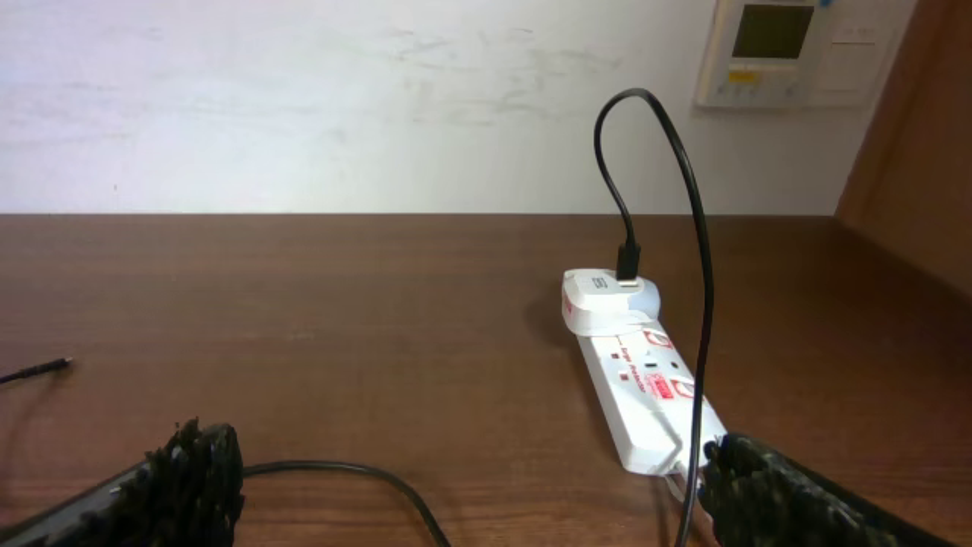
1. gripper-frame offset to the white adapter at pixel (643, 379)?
Right by 10.8 centimeters; down by 13.2 centimeters; forward by 20.1 centimeters.
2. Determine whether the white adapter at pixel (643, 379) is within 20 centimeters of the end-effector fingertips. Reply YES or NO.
NO.
